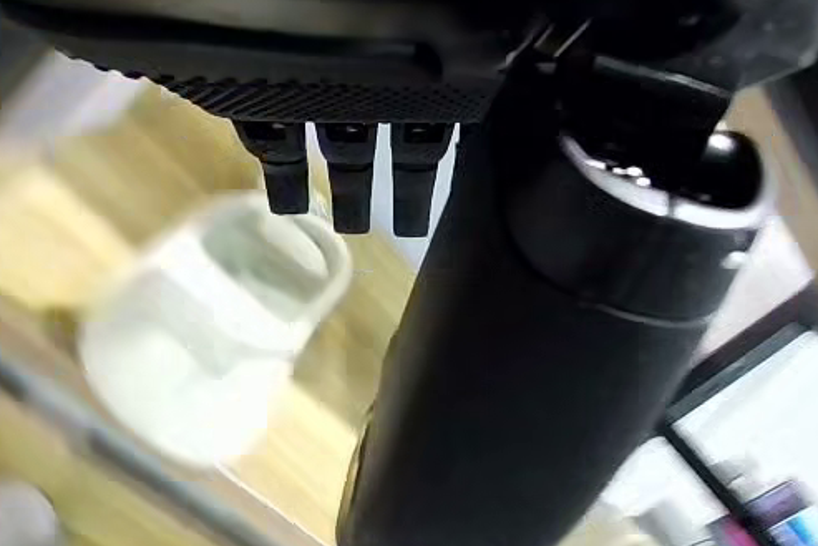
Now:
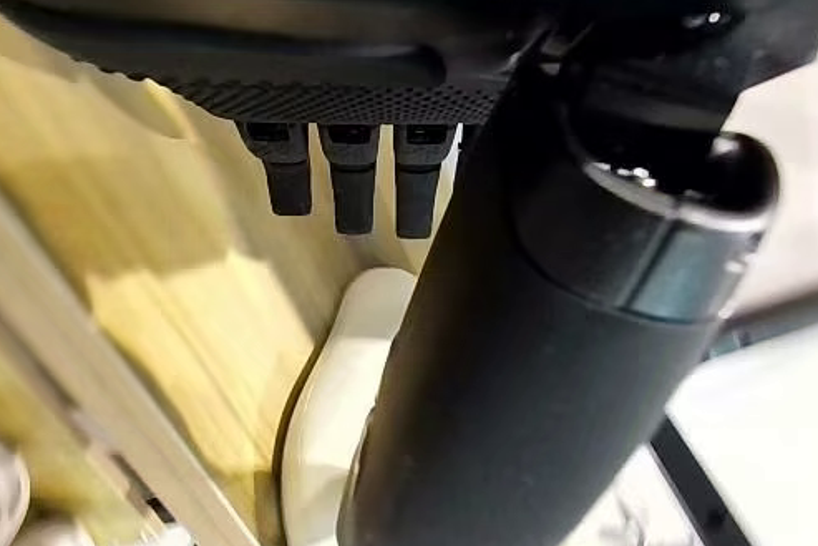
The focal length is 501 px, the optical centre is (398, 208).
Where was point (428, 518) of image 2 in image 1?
on the gripper
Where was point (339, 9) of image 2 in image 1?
on the gripper
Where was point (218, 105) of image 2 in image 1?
on the gripper
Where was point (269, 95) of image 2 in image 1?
on the gripper
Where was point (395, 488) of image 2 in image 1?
on the gripper
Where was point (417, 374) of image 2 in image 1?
on the gripper
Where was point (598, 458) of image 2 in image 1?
on the gripper
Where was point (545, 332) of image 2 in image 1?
on the gripper
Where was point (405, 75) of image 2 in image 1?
on the gripper
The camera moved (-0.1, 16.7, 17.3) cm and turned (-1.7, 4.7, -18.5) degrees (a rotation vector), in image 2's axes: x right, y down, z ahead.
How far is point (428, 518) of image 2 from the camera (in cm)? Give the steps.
Match in image 1: it moves with the camera, so can't triangulate
Depth ≈ 8.2 cm
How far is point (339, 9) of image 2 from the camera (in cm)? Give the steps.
Match in image 1: it moves with the camera, so can't triangulate
Depth ≈ 5.1 cm
